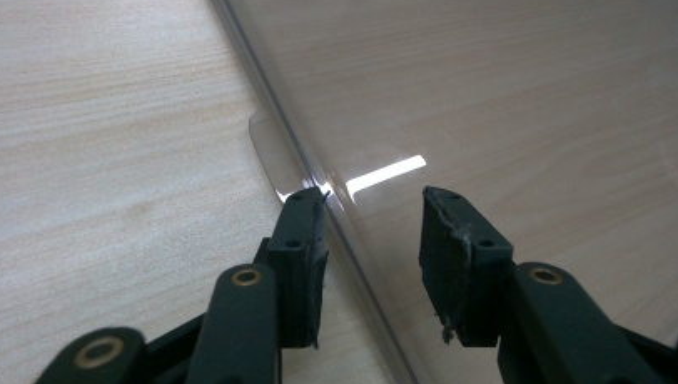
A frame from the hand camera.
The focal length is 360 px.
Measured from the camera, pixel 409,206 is 11.5 cm away.
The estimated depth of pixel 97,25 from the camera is 14.4 cm.
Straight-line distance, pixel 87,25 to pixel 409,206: 14.3 cm.
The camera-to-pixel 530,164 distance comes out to 14.3 cm.
